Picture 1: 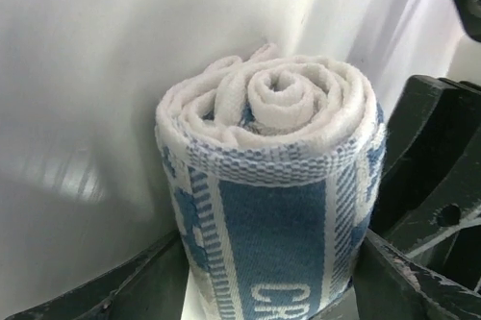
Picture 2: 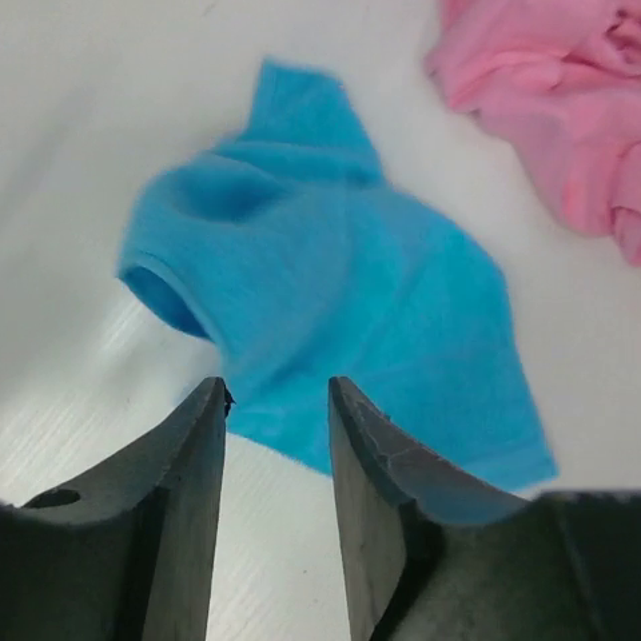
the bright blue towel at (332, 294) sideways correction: 4 centimetres to the right.
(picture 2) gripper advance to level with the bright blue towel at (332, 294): 18 centimetres.
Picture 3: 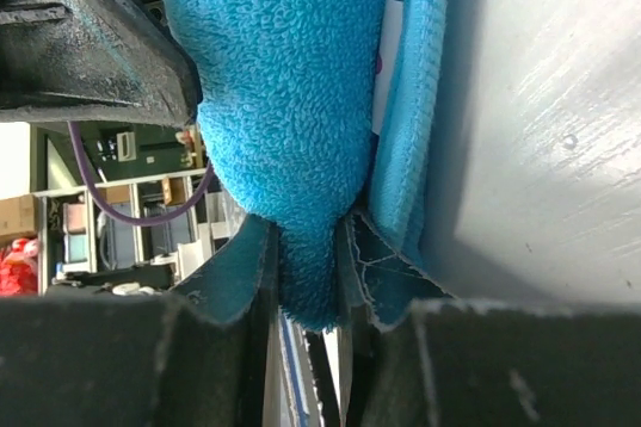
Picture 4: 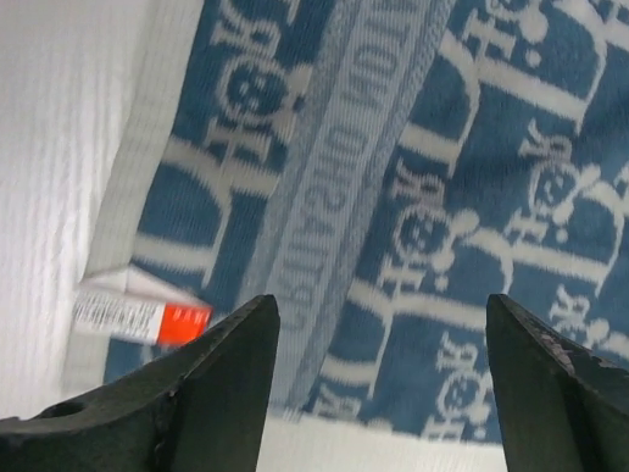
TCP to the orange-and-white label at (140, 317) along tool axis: 3 centimetres.
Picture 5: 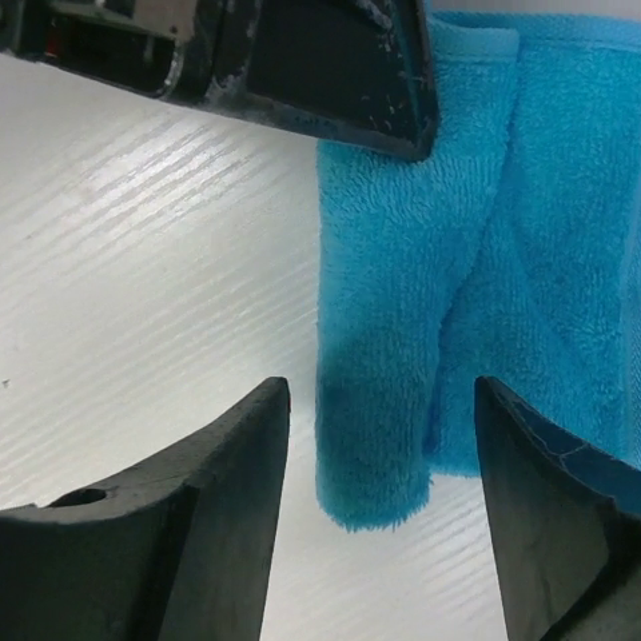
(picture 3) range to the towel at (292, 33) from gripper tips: 6 centimetres.
